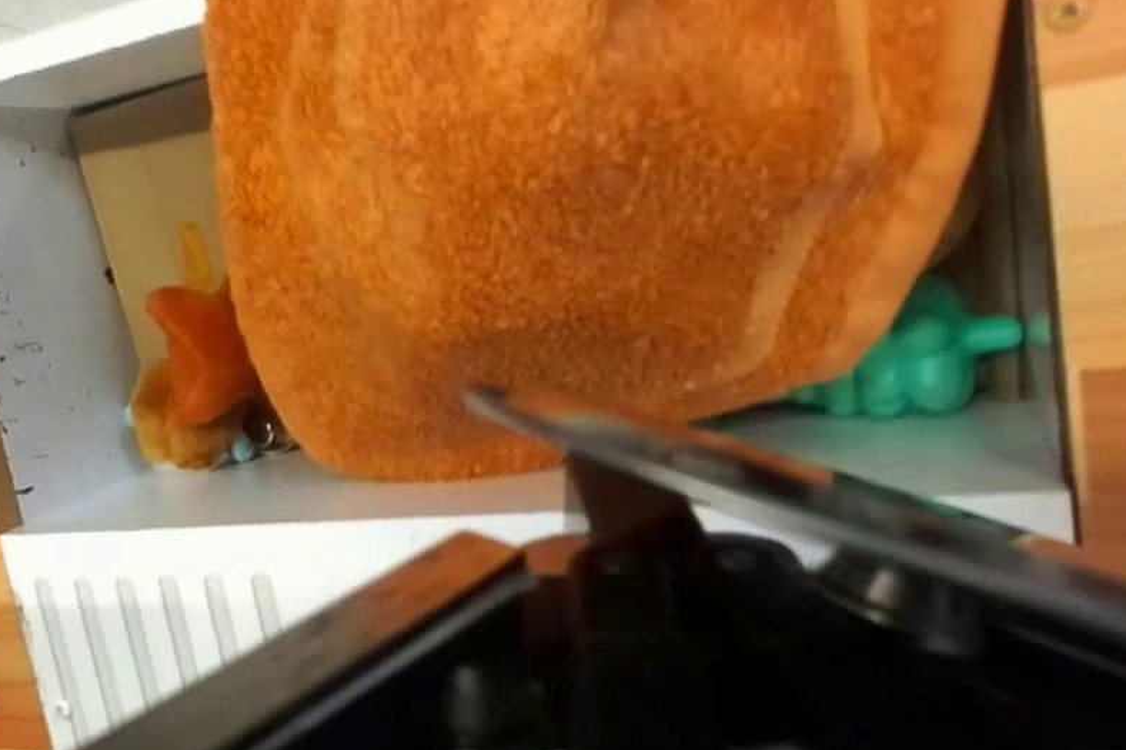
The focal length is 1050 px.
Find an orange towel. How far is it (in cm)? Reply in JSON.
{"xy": [595, 117], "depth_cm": 21.7}
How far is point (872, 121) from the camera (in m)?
0.23
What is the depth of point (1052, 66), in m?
0.22
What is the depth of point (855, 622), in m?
0.11
